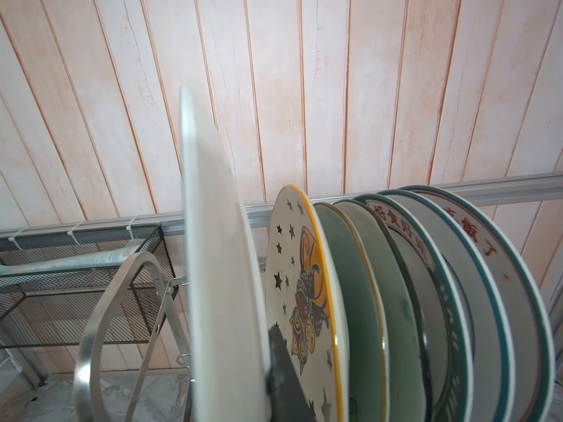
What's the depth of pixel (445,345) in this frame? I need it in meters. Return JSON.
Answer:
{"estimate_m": 0.138}
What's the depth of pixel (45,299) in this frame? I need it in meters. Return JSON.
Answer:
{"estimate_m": 0.480}
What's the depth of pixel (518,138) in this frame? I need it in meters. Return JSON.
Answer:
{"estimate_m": 0.420}
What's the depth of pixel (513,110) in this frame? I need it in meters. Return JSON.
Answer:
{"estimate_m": 0.402}
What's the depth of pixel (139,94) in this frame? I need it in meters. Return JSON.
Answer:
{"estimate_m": 0.348}
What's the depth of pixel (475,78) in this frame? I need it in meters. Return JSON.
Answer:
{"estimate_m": 0.382}
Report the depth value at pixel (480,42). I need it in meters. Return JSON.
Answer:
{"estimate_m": 0.364}
